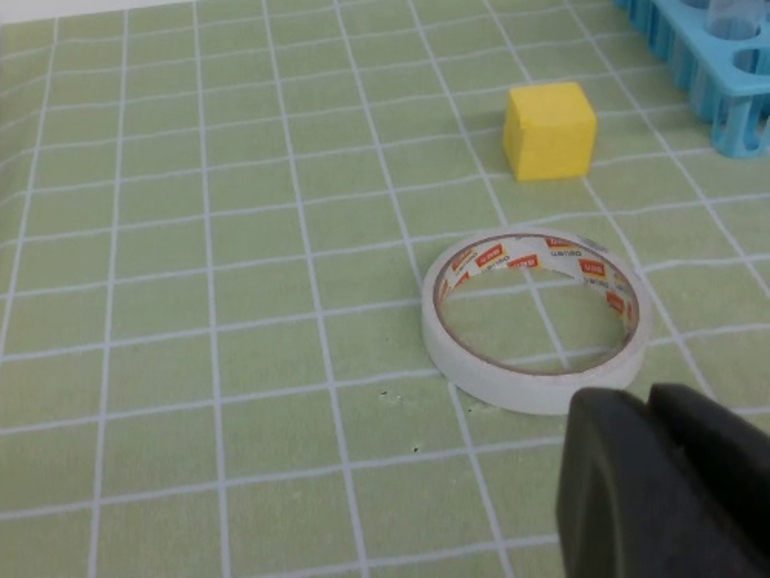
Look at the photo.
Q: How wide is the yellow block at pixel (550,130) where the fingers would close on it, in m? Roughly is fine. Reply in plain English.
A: The true width of the yellow block at pixel (550,130) is 0.05 m.
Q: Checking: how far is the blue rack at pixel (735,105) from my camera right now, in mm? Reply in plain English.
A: From where the picture was taken, the blue rack at pixel (735,105) is about 488 mm away.
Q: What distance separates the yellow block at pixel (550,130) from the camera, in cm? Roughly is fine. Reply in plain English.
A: Relative to the camera, the yellow block at pixel (550,130) sits at a depth of 49 cm.
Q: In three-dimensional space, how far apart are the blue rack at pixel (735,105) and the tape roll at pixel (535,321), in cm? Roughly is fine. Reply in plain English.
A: The segment joining the blue rack at pixel (735,105) and the tape roll at pixel (535,321) has a length of 17 cm.
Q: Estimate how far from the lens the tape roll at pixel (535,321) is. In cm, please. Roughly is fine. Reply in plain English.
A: Along the camera's viewing axis, the tape roll at pixel (535,321) is 43 cm out.
